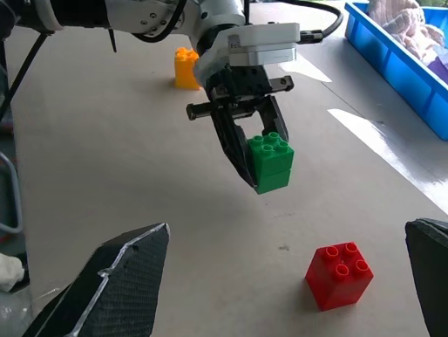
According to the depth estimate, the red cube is 8 in from the camera.
